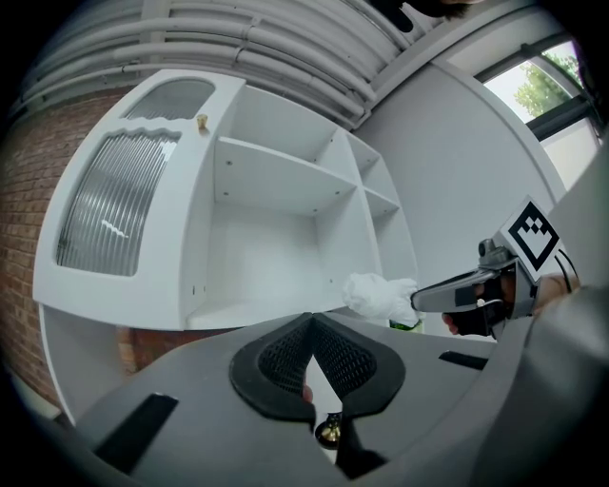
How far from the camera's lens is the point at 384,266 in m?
0.608

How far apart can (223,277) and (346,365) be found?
0.402 metres

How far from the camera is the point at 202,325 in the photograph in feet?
0.466

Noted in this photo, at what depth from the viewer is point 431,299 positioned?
0.130 meters

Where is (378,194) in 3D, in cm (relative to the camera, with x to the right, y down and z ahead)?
(24.9, -17.3, 47.6)

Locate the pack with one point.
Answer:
(379, 295)

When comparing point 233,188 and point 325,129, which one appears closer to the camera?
point 233,188

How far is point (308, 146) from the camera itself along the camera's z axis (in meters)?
0.578

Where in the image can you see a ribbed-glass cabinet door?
[119, 214]

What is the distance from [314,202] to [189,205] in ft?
1.270

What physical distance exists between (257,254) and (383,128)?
4.515 feet

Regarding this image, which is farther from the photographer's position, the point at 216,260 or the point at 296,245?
the point at 296,245

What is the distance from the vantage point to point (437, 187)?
673 mm

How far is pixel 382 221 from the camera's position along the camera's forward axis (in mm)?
634

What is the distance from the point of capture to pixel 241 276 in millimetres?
393

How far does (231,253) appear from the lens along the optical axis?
396 mm

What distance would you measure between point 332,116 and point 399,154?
2.067 ft

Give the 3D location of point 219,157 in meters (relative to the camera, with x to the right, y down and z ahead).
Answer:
(-0.193, -0.183, 0.254)

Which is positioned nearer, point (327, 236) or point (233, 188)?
point (233, 188)
